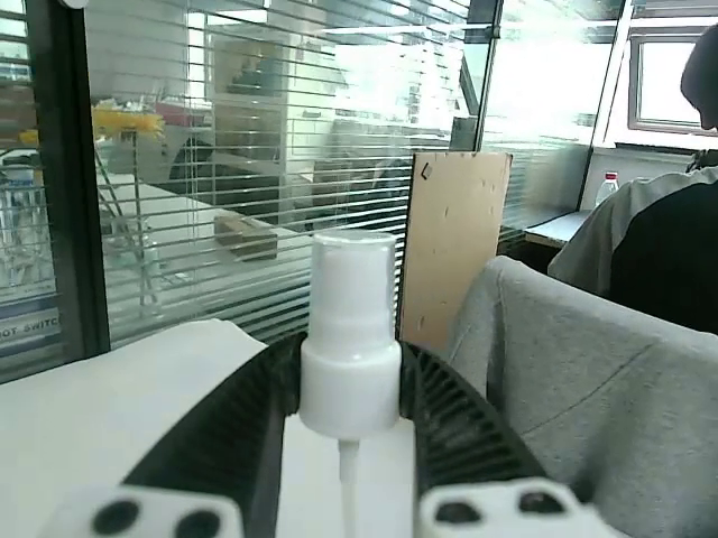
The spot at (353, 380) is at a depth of 11.9 cm.
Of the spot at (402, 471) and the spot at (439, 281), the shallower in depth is the spot at (402, 471).
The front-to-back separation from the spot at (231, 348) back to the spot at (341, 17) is 16.0 cm.
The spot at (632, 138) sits 183.2 cm from the camera.
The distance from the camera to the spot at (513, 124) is 137.7 cm.
